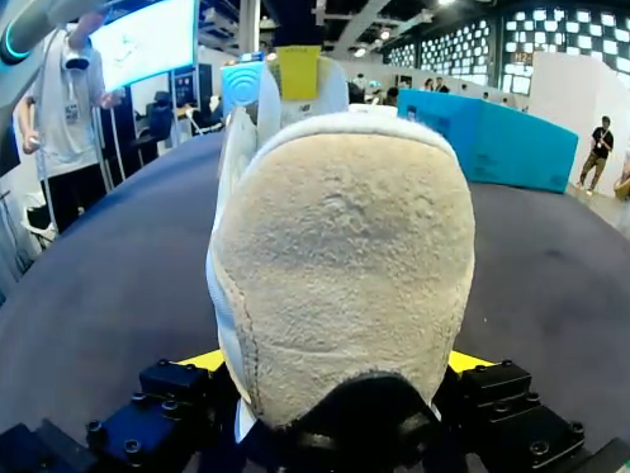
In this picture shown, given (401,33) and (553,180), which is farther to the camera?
(401,33)

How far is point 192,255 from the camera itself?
8.52 inches

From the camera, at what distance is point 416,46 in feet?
18.29

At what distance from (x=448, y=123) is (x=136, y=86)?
441.8 cm

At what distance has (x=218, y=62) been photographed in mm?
4443

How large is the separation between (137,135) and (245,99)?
1420 mm

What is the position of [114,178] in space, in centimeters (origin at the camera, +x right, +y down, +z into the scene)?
(-191.1, -57.8, 196.7)

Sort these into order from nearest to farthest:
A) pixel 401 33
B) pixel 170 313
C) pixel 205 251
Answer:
pixel 170 313, pixel 205 251, pixel 401 33

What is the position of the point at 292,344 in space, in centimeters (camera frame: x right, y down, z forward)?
(-0.6, 2.5, 5.9)

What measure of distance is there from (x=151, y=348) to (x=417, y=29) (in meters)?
8.28

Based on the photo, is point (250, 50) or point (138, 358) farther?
point (250, 50)

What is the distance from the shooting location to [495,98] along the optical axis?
4.68 metres

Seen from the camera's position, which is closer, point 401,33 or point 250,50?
point 250,50

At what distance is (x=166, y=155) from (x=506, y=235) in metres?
0.74

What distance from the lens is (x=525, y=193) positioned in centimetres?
35.2

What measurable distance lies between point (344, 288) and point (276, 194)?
0.98 inches

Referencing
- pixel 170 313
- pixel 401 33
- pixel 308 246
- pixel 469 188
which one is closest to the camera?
pixel 308 246

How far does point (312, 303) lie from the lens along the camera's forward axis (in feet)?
0.19

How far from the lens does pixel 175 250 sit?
0.22 m

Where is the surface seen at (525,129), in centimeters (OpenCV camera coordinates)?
(34.7, -18.8, 31.9)

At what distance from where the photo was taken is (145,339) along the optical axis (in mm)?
138

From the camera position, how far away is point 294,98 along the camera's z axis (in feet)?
0.47
